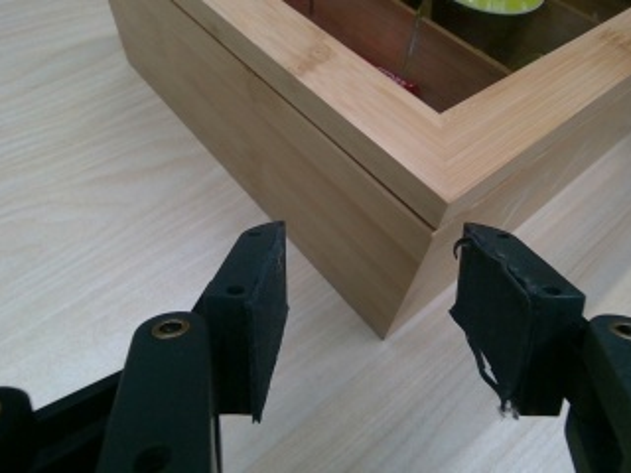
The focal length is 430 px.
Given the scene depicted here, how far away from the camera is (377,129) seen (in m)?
0.12

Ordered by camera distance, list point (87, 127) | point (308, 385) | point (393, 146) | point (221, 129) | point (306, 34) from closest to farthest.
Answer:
point (393, 146)
point (306, 34)
point (308, 385)
point (221, 129)
point (87, 127)

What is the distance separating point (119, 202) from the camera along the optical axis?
20.6 cm

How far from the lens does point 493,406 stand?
15.8 cm

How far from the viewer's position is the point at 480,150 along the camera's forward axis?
0.368 feet

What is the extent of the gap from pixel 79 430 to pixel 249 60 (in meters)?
0.12

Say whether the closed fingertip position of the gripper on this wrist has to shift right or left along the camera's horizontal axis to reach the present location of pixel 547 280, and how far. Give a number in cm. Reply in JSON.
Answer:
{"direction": "right", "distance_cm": 2.5}

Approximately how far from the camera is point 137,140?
0.23 m

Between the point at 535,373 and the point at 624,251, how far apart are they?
0.17m

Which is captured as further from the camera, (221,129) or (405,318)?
(221,129)

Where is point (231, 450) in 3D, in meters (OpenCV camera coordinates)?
(-0.028, 0.073, 0.147)

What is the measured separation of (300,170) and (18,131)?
171 millimetres

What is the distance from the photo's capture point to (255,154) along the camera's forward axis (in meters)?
0.18

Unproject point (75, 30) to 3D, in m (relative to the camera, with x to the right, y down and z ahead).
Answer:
(-0.155, -0.134, 0.285)

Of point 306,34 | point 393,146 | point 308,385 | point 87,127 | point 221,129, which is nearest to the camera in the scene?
point 393,146

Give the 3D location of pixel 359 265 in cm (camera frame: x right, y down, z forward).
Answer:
(1.6, 1.0, 15.4)

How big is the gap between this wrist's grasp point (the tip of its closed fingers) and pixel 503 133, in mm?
52

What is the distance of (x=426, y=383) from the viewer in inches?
6.38

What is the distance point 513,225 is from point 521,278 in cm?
13.0

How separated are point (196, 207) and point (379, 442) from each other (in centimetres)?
13.0

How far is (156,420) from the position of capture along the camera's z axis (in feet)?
0.17

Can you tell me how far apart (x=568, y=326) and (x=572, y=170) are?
15.9 cm

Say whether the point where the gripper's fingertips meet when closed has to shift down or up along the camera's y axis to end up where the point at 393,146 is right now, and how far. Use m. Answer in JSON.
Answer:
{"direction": "up", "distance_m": 0.031}

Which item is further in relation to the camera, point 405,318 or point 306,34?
point 405,318

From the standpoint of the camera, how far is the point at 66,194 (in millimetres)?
207

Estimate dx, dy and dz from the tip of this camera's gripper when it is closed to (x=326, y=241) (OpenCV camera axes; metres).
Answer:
(-0.012, -0.006, 0.054)

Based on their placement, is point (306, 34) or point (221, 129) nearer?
point (306, 34)
